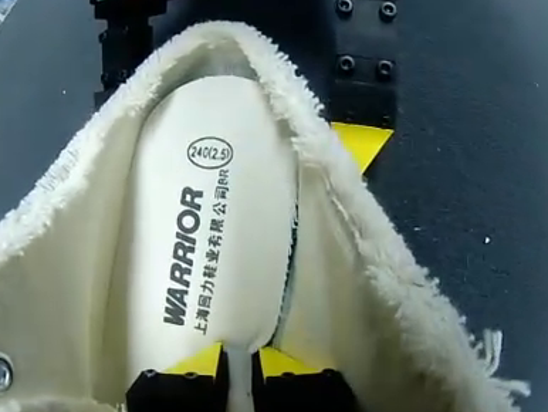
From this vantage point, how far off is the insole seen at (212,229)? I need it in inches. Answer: 3.8 in
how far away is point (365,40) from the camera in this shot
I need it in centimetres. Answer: 8.2 cm
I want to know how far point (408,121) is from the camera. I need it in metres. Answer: 0.119 m
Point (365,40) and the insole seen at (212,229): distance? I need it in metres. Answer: 0.080 m
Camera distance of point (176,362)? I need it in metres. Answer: 0.090 m
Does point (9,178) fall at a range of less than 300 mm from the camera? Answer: yes
